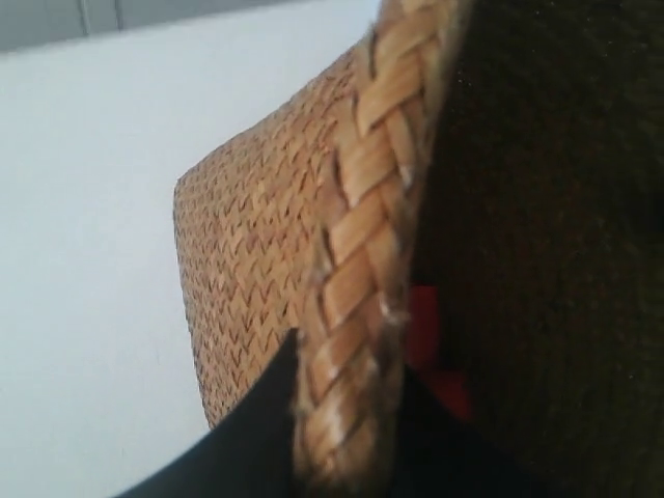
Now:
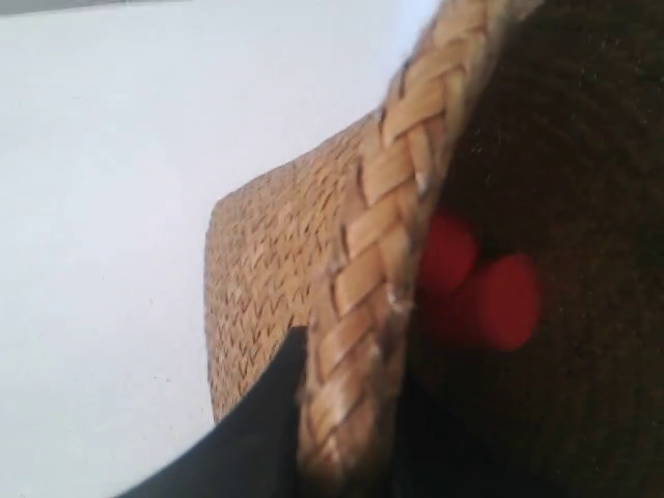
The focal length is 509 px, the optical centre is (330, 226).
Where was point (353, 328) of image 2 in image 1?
moved
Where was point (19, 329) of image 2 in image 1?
out of view
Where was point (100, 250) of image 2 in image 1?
[48, 308]
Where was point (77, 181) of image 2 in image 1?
[23, 239]
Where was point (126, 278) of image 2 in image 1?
[74, 334]
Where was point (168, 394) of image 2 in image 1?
[120, 448]
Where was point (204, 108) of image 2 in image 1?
[150, 153]
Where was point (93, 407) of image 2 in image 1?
[47, 467]
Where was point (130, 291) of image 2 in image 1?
[79, 346]
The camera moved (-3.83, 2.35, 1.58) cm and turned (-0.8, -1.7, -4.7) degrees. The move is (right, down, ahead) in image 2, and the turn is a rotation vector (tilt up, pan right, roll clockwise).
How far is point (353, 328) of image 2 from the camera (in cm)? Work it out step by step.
In image 1: it moved, so can't triangulate
Depth ≈ 6.8 cm
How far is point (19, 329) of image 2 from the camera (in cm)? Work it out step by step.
In image 1: out of view, so can't triangulate
Depth ≈ 37.0 cm
